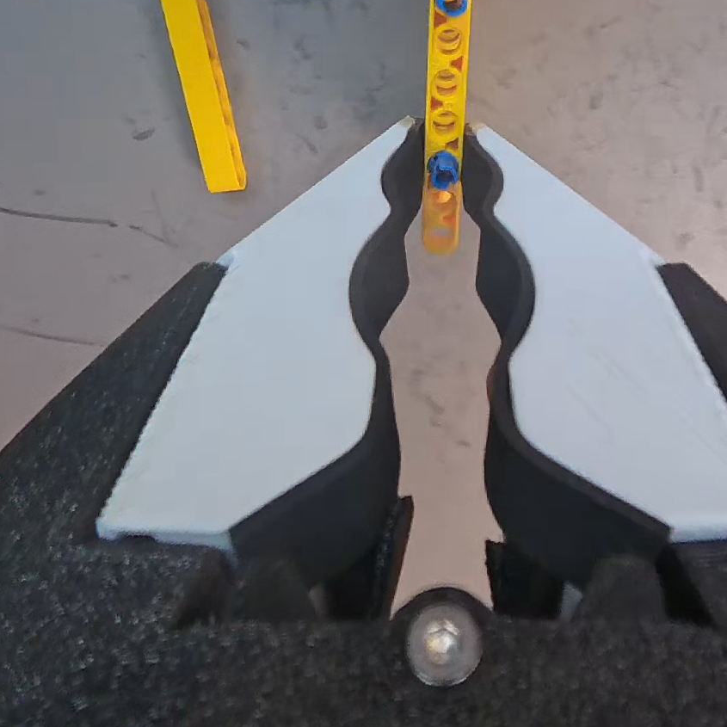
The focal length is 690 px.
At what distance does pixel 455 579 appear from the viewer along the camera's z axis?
251mm

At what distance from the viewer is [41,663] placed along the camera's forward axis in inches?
2.56

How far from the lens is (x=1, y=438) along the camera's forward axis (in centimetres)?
23.3

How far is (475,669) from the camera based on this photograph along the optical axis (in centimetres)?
5.7

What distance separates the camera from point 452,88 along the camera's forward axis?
0.122 meters
